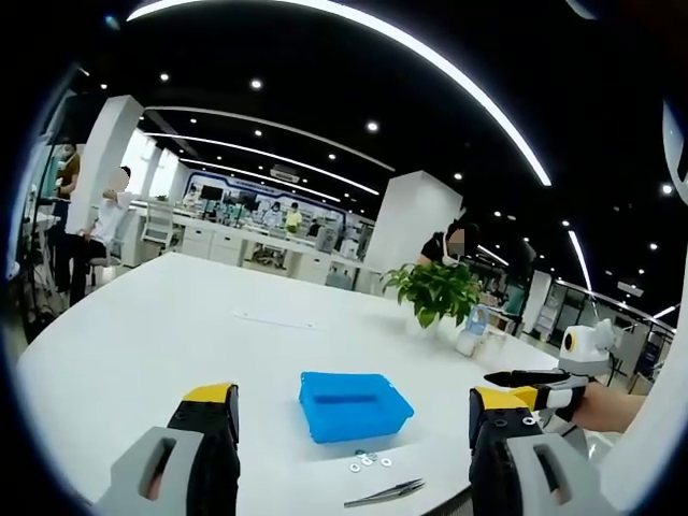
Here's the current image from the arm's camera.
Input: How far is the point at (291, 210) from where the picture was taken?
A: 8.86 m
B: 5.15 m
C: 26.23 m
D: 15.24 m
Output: B
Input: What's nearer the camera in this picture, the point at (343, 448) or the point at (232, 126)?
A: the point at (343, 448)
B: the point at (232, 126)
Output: A
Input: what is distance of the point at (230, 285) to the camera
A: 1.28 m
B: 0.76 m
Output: B
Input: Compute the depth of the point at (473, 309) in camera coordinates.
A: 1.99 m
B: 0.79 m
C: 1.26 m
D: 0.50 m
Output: B
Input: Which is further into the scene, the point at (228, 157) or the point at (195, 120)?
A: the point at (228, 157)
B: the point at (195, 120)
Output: A
